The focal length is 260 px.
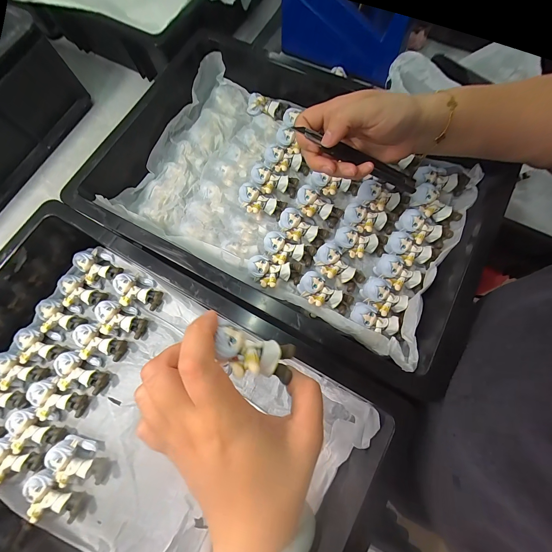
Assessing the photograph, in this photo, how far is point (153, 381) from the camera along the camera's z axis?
0.444ft

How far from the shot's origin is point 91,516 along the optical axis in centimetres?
28.3

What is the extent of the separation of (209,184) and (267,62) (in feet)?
0.59

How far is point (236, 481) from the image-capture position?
0.430 feet

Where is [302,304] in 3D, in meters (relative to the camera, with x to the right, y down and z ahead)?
(0.031, 0.034, 0.305)

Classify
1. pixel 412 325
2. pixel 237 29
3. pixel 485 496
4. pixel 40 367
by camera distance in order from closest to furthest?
pixel 485 496 < pixel 412 325 < pixel 40 367 < pixel 237 29

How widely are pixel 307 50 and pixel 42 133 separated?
0.42m

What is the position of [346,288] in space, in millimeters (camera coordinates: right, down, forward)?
(86, 15, 318)

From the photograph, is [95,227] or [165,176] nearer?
[95,227]

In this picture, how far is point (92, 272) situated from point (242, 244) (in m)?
0.20

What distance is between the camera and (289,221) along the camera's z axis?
320 mm

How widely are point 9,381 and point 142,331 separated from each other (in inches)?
6.06

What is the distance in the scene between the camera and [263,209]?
344mm

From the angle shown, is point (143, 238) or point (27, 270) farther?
point (27, 270)

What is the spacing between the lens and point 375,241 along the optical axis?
1.028 feet

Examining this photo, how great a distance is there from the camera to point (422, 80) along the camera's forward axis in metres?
0.33

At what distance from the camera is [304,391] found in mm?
161

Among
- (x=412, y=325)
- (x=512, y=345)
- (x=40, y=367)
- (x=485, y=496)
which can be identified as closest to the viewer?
(x=485, y=496)

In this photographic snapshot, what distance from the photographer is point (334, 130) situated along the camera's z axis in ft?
0.69

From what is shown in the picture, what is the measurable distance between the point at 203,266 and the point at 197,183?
0.16 m

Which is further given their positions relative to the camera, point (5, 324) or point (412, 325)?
point (5, 324)

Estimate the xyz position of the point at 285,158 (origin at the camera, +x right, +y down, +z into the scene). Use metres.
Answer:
(0.013, -0.157, 0.349)

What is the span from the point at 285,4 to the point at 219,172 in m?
0.26
